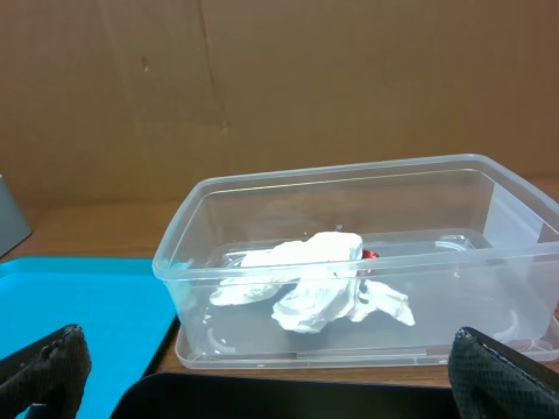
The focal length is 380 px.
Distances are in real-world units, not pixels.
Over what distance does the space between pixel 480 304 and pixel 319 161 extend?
0.368 metres

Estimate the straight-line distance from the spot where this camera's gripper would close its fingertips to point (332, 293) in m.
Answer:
0.197

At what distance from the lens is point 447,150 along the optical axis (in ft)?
1.925

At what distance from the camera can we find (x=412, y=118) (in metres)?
0.568

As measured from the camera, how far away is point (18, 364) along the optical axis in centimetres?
6.9

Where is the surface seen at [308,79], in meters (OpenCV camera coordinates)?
(0.042, -0.191, 0.555)

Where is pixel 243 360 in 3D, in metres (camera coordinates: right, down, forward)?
(-0.030, 0.128, 0.321)

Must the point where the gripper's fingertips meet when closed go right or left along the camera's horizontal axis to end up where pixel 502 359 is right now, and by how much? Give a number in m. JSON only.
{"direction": "right", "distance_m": 0.048}

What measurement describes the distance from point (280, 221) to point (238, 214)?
0.051m

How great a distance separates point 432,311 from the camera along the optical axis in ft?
0.965

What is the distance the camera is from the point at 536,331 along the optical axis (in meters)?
0.304

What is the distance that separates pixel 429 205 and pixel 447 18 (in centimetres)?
26.2

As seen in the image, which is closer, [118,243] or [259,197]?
[259,197]

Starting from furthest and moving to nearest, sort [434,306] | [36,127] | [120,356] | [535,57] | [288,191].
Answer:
[36,127], [535,57], [288,191], [120,356], [434,306]

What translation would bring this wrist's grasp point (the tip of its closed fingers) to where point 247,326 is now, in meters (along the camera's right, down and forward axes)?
(-0.023, 0.060, 0.210)

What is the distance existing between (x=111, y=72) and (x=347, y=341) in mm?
522

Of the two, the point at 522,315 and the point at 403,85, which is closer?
the point at 522,315

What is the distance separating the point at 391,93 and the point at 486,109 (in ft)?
0.453

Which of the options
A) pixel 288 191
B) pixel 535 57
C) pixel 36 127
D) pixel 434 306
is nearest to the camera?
pixel 434 306

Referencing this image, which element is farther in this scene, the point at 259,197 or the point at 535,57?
the point at 535,57

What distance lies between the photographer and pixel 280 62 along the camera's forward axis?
1.796ft

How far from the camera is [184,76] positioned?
1.863 feet

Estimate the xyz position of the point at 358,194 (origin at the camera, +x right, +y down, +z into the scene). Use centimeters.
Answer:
(9.0, -1.7, 43.9)

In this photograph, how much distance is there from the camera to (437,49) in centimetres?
52.2

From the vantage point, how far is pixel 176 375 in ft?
0.871

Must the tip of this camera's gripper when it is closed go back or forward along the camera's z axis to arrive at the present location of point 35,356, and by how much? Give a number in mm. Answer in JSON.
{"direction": "back", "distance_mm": 21}

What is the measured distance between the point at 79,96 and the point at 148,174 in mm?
164
